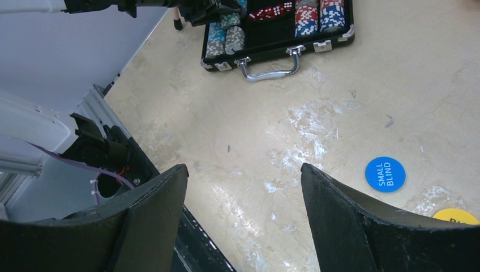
Teleop check — nudging the hand 12 cm forward, would it still be short of the yellow disc at [452, 215]? Yes or no?

no

For alignment with the yellow disc at [452, 215], what lateral step should the arm take?

25.9 cm right

how far to the blue disc at [385, 175] from the fingertips

~27.9 cm

How far do the arm's fingertips sit from the case handle?

~34.5 cm

